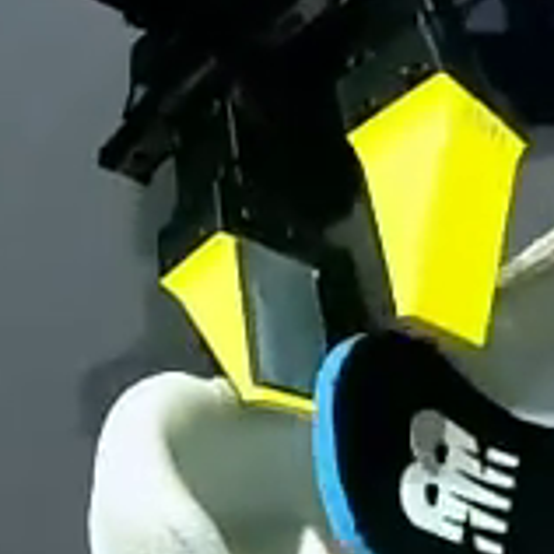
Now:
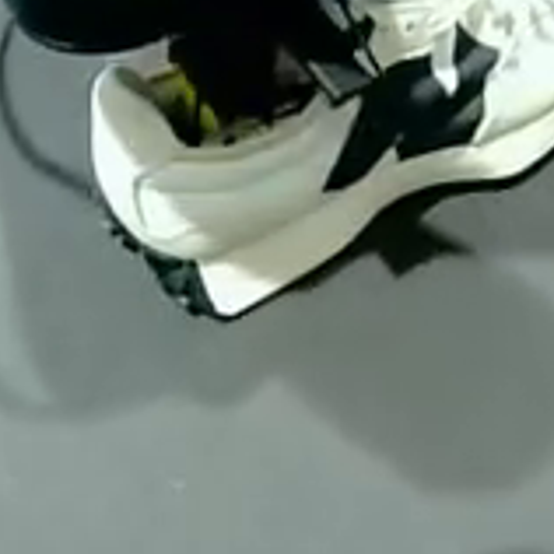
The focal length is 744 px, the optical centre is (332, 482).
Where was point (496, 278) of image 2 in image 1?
out of view
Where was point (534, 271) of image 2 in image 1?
out of view
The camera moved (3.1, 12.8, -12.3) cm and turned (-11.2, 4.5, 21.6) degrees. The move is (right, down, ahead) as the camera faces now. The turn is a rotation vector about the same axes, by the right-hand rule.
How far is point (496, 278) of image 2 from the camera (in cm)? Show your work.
In image 1: out of view, so can't triangulate
Estimated depth ≈ 32.9 cm
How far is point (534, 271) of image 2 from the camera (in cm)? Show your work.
In image 1: out of view, so can't triangulate
Estimated depth ≈ 32.7 cm
